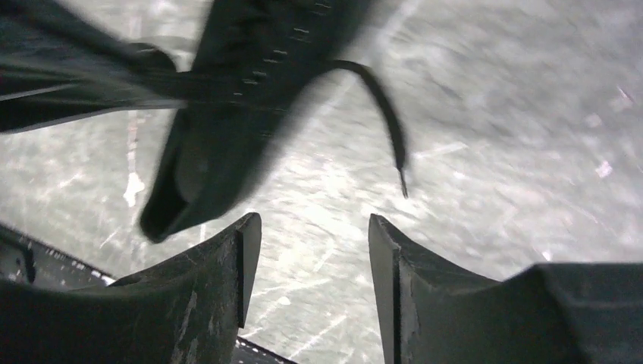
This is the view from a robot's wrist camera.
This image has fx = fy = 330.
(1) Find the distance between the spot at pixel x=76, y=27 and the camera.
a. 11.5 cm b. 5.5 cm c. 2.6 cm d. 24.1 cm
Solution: a.
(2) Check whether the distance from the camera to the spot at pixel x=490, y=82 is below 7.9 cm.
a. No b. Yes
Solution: a.
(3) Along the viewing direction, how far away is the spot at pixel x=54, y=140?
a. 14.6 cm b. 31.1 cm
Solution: b.
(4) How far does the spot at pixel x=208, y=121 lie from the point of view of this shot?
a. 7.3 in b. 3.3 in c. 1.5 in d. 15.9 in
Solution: a.
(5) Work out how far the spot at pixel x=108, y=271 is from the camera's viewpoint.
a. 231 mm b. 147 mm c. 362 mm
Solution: c.
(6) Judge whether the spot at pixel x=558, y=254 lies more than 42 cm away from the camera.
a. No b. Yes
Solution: a.
